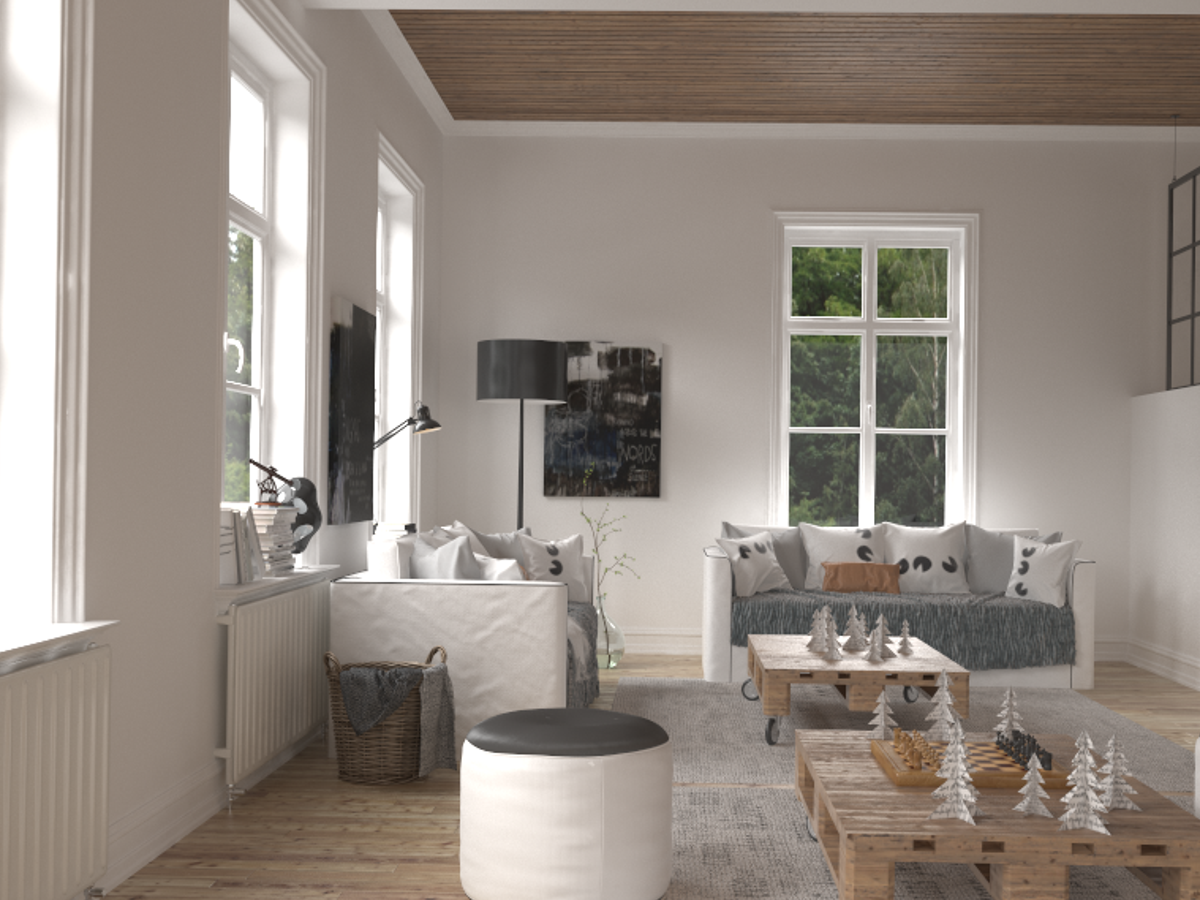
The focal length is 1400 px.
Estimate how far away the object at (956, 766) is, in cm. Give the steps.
Edge pixels: (958, 720), (946, 818)
True size ≈ 21.1 cm
Size in pixels = sqrt((958 - 946)^2 + (818 - 720)^2) = 99 px
Distance = focal length * true size / size in pixels = 1400 * 21.1 / 99 = 298.4 cm
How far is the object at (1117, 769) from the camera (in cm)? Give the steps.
Edge pixels: (1109, 737), (1130, 810)
True size ≈ 16.9 cm
Size in pixels = sqrt((1130 - 1109)^2 + (810 - 737)^2) = 76 px
Distance = focal length * true size / size in pixels = 1400 * 16.9 / 76 = 311.3 cm
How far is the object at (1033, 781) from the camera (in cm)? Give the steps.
Edge pixels: (1033, 752), (1049, 818)
True size ≈ 14.6 cm
Size in pixels = sqrt((1049 - 1033)^2 + (818 - 752)^2) = 68 px
Distance = focal length * true size / size in pixels = 1400 * 14.6 / 68 = 300.6 cm
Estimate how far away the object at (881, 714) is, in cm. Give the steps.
Edge pixels: (886, 690), (870, 738)
True size ≈ 14.0 cm
Size in pixels = sqrt((886 - 870)^2 + (738 - 690)^2) = 51 px
Distance = focal length * true size / size in pixels = 1400 * 14.0 / 51 = 384.3 cm
